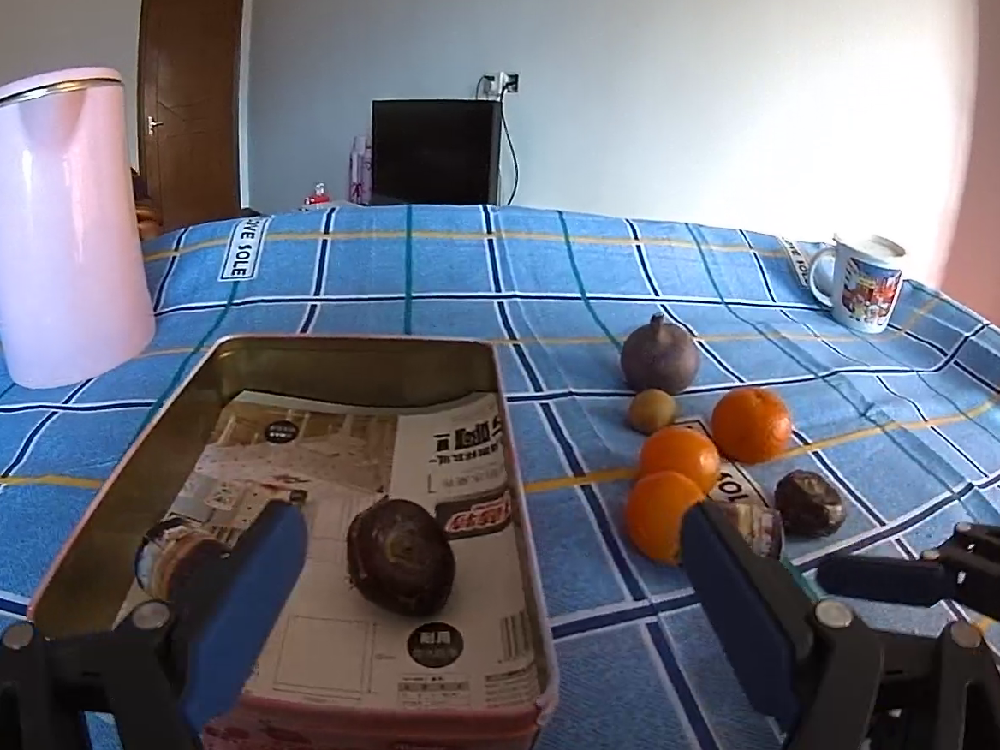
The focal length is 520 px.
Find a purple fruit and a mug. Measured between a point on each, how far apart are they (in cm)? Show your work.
Purple fruit: pixel (659, 356), depth ≈ 30.3 cm
Mug: pixel (869, 271), depth ≈ 44.2 cm
Offset across the image ≈ 31.4 cm
Depth offset = 44.2 − 30.3 = 13.9 cm
Distance = √(offset across the image² + depth offset²) = √(31.4² + 13.9²) = 34.3 cm
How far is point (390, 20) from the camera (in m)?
2.055
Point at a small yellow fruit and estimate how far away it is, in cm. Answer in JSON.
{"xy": [655, 407], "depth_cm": 27.9}
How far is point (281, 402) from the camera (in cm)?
27.4
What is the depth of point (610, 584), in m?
0.186
